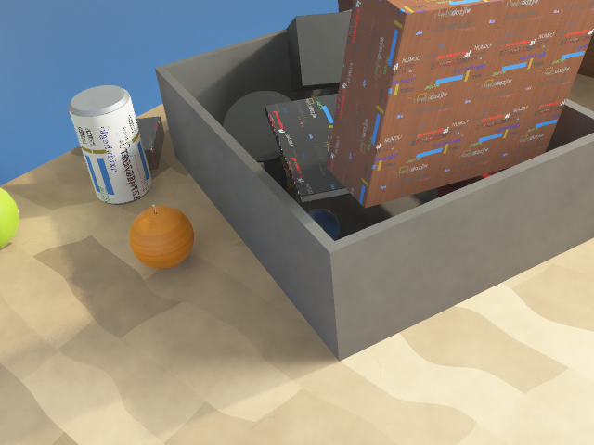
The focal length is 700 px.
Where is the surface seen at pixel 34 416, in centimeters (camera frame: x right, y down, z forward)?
(-21.5, 15.9, 57.5)

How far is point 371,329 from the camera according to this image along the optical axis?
1.935ft

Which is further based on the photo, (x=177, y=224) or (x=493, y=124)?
(x=177, y=224)

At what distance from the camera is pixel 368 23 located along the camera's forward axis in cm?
50.3

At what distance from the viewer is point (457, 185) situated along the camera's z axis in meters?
0.688

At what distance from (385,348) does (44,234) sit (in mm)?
407

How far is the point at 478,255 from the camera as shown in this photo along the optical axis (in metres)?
0.609

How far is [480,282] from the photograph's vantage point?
63.1 cm

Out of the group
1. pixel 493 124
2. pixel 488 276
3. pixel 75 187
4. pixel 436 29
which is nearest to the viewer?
pixel 436 29

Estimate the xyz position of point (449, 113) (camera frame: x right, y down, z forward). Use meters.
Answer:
(0.119, -0.085, 0.549)

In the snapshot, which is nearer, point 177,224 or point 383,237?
point 383,237

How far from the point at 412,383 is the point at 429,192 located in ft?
0.860

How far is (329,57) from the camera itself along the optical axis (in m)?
0.788

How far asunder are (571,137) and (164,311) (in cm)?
41.7

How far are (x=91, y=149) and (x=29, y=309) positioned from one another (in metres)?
0.185

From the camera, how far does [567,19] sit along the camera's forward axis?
55.1cm

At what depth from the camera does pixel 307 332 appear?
621 mm

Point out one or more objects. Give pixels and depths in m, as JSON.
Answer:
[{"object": "box", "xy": [316, 50], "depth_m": 0.785}, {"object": "can", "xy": [110, 144], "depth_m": 0.755}]
